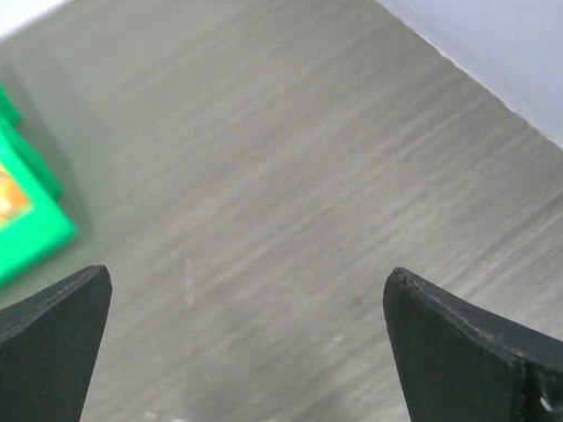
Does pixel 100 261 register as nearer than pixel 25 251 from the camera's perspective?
No

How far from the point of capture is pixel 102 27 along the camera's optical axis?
0.413 m

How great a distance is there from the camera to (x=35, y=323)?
96 millimetres

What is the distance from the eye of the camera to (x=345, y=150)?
1.061 feet

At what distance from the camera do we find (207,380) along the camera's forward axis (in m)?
0.265

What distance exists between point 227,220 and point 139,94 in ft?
0.456

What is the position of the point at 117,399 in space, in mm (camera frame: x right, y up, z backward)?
(-95, -109, -266)

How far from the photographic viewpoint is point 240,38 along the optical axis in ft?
1.259

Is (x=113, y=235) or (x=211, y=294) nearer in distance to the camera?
(x=211, y=294)

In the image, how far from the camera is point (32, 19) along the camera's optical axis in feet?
1.418

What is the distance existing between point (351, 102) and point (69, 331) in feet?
0.884

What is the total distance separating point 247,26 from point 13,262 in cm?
25.2

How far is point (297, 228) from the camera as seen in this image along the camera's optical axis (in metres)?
0.302

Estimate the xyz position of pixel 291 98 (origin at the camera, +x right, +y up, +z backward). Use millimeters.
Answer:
(7, 82, -350)

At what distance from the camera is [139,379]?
27.0 centimetres

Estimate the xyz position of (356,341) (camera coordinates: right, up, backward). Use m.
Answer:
(0.041, -0.073, -0.266)

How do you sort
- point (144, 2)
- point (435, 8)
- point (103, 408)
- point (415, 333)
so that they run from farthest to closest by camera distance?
point (144, 2) → point (435, 8) → point (103, 408) → point (415, 333)

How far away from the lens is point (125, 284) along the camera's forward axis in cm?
29.8

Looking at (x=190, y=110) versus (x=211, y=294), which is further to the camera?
(x=190, y=110)

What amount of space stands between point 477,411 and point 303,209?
8.73 inches

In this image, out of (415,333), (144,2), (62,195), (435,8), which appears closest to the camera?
(415,333)

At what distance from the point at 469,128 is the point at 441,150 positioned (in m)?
0.025

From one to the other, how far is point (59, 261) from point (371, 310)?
0.675 ft
